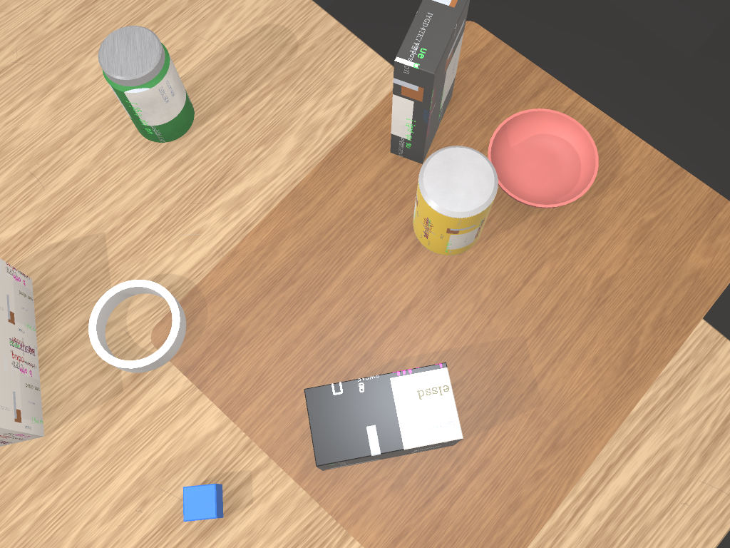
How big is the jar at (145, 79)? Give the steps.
Real size ≈ 13.0 cm
Edges: (115, 31), (181, 135)
Size in pixels = √((181 − 115)² + (135 − 31)²) = 123 px
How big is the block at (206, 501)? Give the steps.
Real size ≈ 3.5 cm
Edges: (183, 503), (223, 501)
Size in pixels = √((223 − 183)² + (503 − 501)²) = 40 px
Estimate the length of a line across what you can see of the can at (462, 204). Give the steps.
Real size ≈ 7.0 cm
Edges: (417, 186), (488, 214)
Size in pixels = √((488 − 417)² + (214 − 186)²) = 76 px
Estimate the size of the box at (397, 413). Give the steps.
Real size ≈ 12.8 cm
Edges: (310, 430), (455, 403)
Size in pixels = √((455 − 310)² + (430 − 403)²) = 147 px
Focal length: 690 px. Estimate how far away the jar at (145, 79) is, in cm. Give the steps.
Depth = focal length × real size ÷ size in pixels = 690 × 13.0 ÷ 123 = 72.9 cm
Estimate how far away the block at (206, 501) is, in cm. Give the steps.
Depth = focal length × real size ÷ size in pixels = 690 × 3.5 ÷ 40 = 60.4 cm
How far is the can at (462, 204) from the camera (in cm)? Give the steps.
Depth = focal length × real size ÷ size in pixels = 690 × 7.0 ÷ 76 = 63.6 cm
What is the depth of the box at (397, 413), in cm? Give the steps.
Depth = focal length × real size ÷ size in pixels = 690 × 12.8 ÷ 147 = 60.1 cm
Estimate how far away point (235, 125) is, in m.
0.789
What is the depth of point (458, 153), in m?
0.651
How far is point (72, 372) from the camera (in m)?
0.703
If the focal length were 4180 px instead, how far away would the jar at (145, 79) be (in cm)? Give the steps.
Depth = focal length × real size ÷ size in pixels = 4180 × 13.0 ÷ 123 = 441.8 cm
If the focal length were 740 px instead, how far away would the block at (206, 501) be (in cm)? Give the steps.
Depth = focal length × real size ÷ size in pixels = 740 × 3.5 ÷ 40 = 64.8 cm
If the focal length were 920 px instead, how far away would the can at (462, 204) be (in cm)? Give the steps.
Depth = focal length × real size ÷ size in pixels = 920 × 7.0 ÷ 76 = 84.7 cm
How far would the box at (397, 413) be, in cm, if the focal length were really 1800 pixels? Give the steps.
Depth = focal length × real size ÷ size in pixels = 1800 × 12.8 ÷ 147 = 156.7 cm
